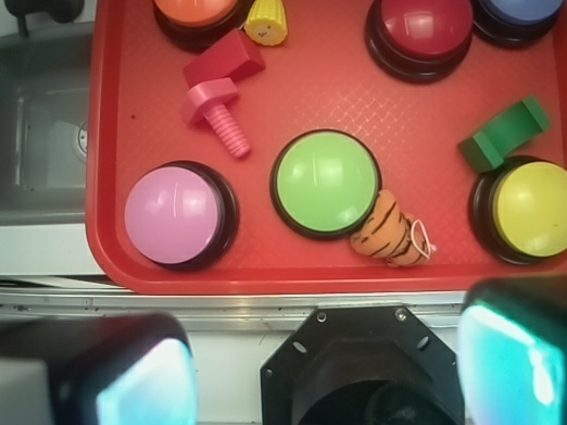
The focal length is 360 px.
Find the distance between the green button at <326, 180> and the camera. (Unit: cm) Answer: about 25.8 cm
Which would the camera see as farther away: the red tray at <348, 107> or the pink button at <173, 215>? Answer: the red tray
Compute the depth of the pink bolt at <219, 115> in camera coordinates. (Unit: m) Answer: about 0.272 m
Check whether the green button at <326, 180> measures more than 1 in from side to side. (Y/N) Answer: Y
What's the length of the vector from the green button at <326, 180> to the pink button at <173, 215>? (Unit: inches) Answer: about 4.5 in
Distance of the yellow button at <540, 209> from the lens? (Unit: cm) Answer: about 26.0 cm
